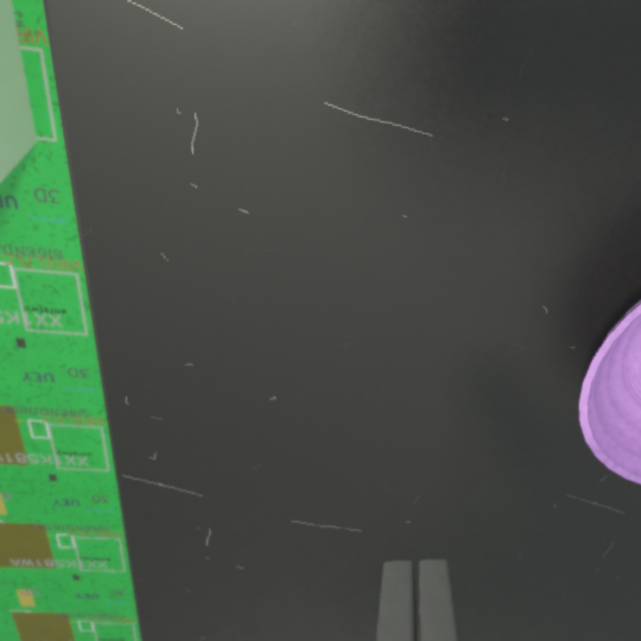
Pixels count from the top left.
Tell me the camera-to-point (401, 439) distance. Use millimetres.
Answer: 302 millimeters
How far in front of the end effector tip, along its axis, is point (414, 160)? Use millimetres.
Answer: 143 millimeters
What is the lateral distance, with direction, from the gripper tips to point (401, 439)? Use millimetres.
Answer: 4 millimeters left
